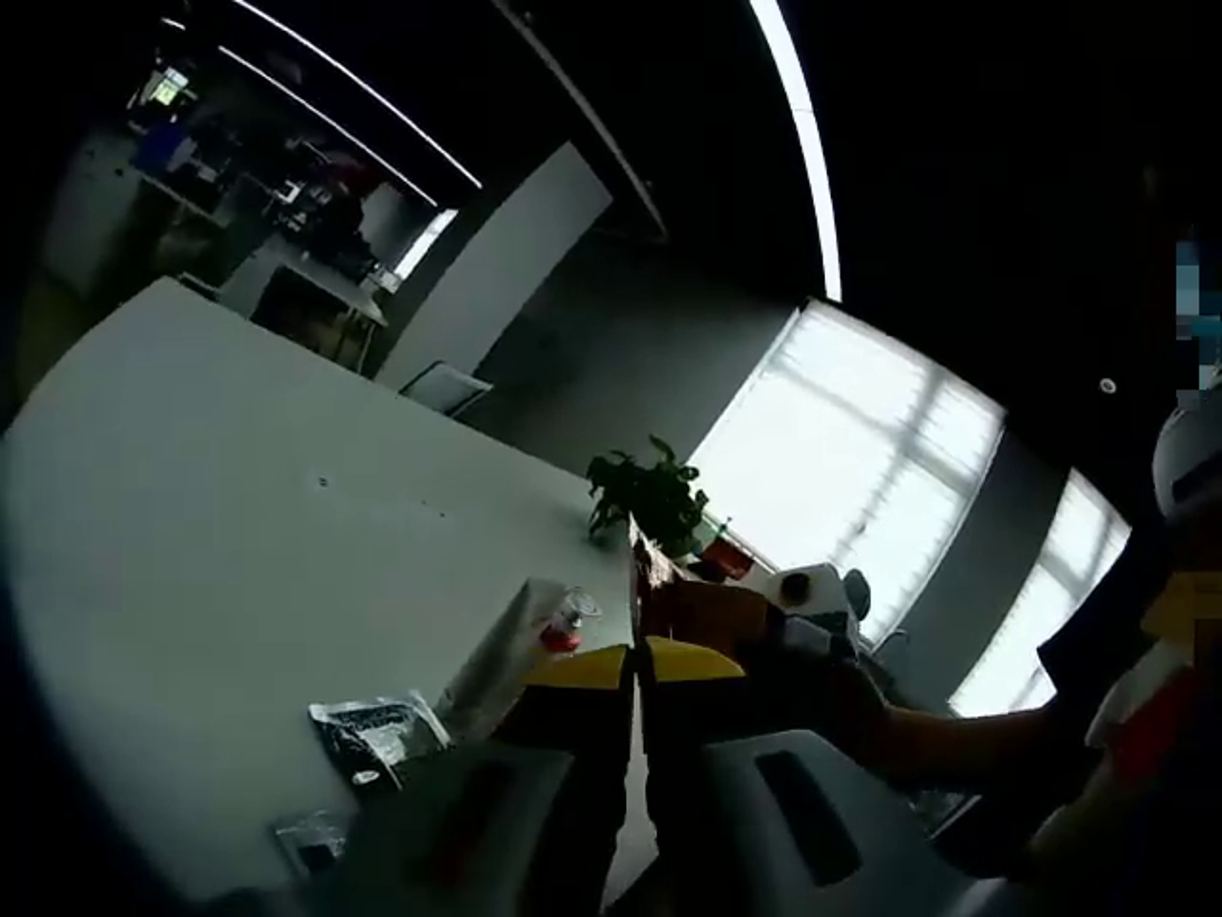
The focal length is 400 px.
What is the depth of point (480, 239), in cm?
241.0
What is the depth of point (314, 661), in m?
0.235
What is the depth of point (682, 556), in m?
1.251
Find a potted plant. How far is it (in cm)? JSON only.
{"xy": [655, 495], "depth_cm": 108.8}
